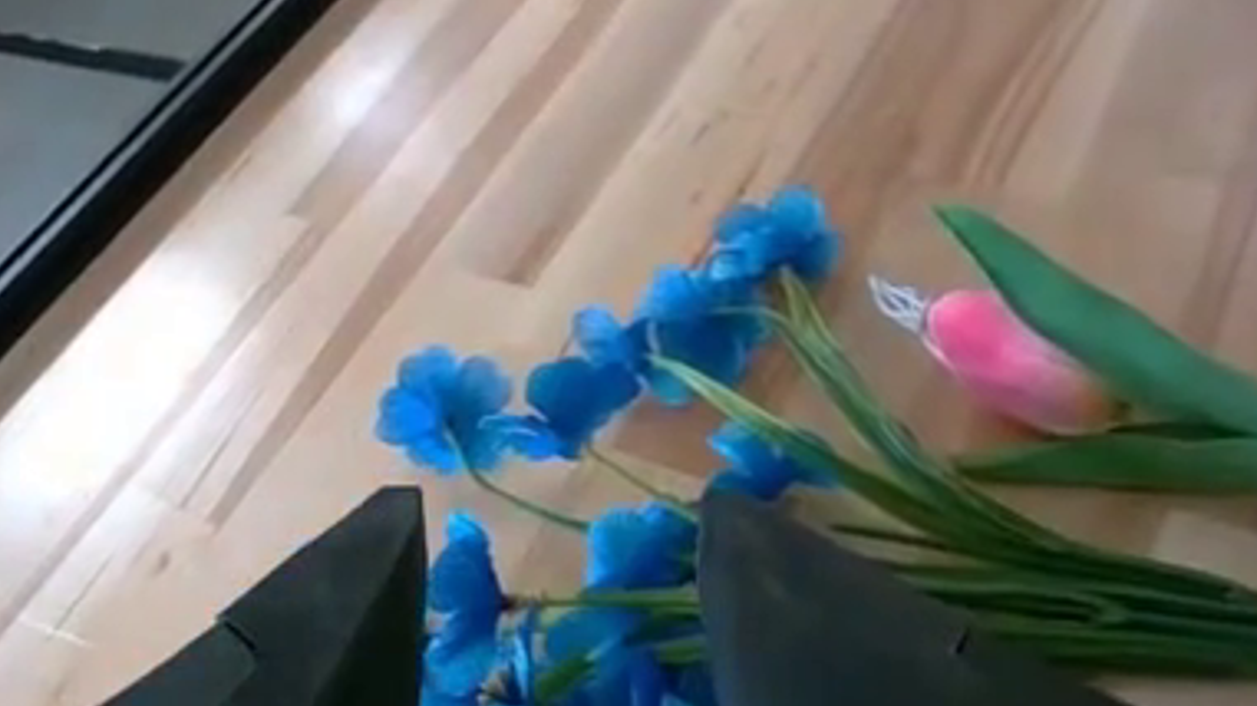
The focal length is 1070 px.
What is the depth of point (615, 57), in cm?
40.2
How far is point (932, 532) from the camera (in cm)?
24.0
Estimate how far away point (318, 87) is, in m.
0.45
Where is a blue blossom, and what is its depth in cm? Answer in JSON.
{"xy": [443, 400], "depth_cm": 28.7}
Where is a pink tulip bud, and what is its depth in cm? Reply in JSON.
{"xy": [1014, 371], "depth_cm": 24.2}
